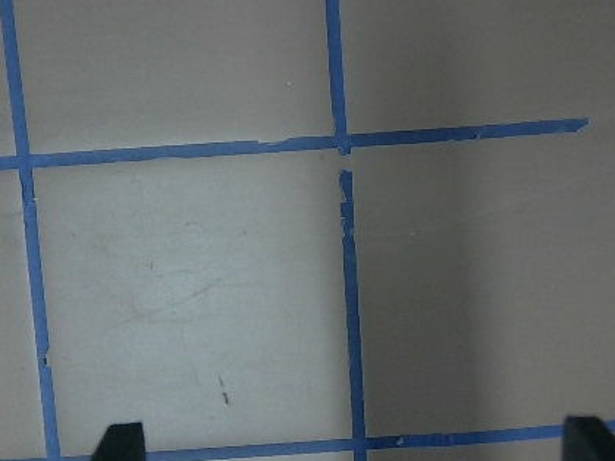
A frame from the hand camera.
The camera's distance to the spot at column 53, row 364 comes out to 53.6 cm.
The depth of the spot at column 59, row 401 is 54.1 cm.
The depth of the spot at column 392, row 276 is 53.0 cm.
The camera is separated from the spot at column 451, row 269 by 53.0 cm.
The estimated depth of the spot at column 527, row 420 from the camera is 55.2 cm.
